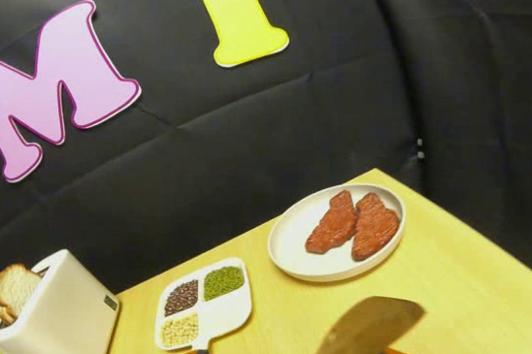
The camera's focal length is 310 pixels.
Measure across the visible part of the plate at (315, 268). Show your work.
Physical span ~ 21.1 cm
Edges: (270, 255), (405, 210)
Apparent span = sqrt((405 - 270)**2 + (255 - 210)**2) = 142 px
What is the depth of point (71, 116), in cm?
49.2
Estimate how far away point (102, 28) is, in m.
0.440
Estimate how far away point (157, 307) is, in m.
0.483
